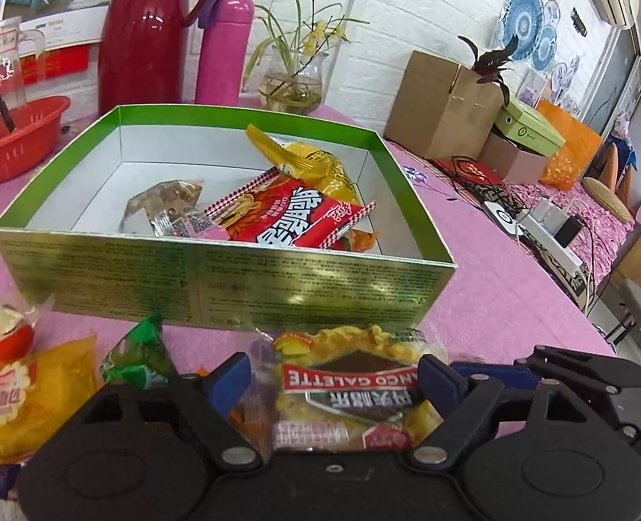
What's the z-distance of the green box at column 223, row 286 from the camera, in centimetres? 15.8 cm.
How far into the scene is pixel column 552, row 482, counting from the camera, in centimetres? 3.8 cm.
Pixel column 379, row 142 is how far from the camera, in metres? 0.297 m.
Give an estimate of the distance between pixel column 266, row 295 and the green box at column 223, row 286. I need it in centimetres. 2.3 cm.
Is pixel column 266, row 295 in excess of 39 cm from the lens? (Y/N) N.
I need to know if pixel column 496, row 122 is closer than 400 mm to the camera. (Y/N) N.
